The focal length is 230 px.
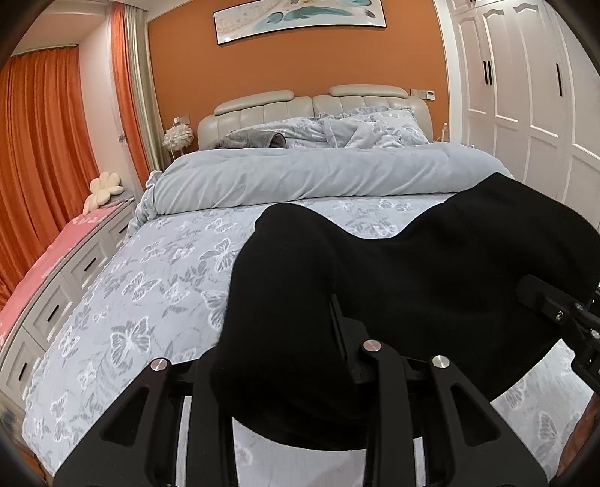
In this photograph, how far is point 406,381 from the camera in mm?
62

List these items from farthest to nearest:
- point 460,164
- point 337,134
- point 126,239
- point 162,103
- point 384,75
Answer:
point 162,103, point 384,75, point 337,134, point 126,239, point 460,164

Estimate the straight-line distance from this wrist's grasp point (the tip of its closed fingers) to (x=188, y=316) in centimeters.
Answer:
40.0

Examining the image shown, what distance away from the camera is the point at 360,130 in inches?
42.76

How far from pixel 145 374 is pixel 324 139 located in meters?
1.279

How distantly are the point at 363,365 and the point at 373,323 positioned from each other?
0.227 ft

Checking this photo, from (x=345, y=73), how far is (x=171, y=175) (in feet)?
5.074

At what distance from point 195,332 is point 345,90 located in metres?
1.794

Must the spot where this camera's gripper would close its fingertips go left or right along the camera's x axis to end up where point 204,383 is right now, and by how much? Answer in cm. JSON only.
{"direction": "left", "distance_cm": 3.0}

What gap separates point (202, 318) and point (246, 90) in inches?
72.98

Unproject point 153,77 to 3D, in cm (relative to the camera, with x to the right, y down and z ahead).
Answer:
(-141.7, -161.7, 146.7)

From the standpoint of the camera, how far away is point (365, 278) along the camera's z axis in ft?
0.539

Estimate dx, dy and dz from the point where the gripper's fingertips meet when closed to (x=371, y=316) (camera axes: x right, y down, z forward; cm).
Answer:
(4.7, 1.3, 0.9)

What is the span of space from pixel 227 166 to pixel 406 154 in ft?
2.443

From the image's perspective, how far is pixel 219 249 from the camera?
2.092 ft

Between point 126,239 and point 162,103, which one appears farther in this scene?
point 162,103

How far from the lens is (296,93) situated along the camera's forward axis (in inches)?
62.17

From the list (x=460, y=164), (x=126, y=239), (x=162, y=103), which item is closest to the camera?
(x=460, y=164)

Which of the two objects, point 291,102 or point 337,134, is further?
point 291,102

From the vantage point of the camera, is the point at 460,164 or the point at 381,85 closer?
the point at 460,164

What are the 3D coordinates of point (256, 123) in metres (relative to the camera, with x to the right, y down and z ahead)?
(-0.300, -0.861, 1.480)

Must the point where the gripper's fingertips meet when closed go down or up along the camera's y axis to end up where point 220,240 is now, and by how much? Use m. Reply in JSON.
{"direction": "up", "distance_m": 0.043}

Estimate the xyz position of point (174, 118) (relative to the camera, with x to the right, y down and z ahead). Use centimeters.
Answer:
(-118.2, -119.1, 173.4)

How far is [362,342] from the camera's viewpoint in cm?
8.0

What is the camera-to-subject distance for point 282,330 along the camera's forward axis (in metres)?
0.074

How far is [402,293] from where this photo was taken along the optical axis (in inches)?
6.15

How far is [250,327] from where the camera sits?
0.074 meters
